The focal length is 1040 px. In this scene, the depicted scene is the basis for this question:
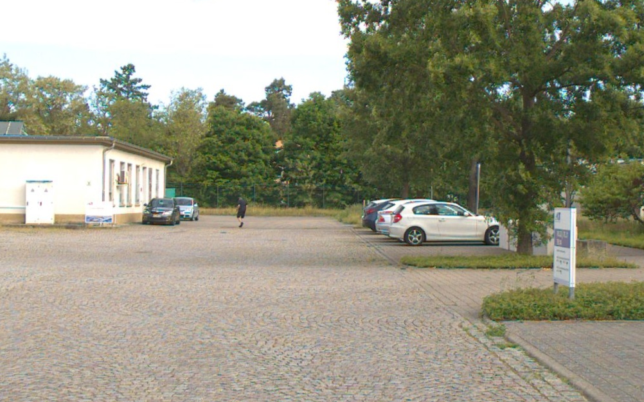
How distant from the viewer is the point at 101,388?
28.1ft

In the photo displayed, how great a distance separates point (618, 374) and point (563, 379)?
53cm

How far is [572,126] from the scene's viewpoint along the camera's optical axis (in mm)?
23202

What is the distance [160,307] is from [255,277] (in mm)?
5712

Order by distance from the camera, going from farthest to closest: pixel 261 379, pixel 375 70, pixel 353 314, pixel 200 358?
pixel 375 70 → pixel 353 314 → pixel 200 358 → pixel 261 379

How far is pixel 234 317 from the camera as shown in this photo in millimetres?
13338

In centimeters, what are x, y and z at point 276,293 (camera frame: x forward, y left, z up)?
(1675, 74, -142)

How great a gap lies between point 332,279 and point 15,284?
5.73 m

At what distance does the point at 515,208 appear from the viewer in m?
23.7

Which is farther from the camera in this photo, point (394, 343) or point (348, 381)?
point (394, 343)

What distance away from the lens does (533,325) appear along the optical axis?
40.4ft

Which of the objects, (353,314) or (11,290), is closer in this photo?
(353,314)

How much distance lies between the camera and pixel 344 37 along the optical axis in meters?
26.1

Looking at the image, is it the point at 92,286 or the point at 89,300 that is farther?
the point at 92,286

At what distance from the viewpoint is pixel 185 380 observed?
345 inches

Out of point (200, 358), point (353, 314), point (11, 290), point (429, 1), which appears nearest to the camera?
point (200, 358)

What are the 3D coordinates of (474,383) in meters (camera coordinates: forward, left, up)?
(8.58, -1.26, -1.44)

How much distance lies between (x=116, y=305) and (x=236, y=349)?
482 centimetres

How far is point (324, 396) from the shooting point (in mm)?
8035

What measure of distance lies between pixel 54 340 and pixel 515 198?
1451 cm

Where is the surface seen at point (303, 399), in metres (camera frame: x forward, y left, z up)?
(7.89, 0.14, -1.43)

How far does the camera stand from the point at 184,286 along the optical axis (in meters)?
17.9

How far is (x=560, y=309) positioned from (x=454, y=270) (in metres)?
8.74
